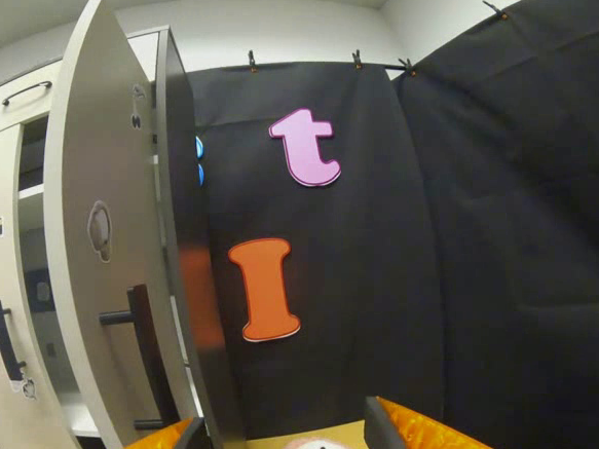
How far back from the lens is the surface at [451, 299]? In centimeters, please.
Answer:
About 102.5 cm from the camera.
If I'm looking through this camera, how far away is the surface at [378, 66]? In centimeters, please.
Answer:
Around 114.6 cm.
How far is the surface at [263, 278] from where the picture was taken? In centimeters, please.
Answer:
Approximately 90.5 cm.
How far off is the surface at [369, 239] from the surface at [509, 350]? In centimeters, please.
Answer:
61.7 cm or so.
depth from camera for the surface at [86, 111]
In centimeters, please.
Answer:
Around 21.0 cm.
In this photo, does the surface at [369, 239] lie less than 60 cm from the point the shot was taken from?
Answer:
No
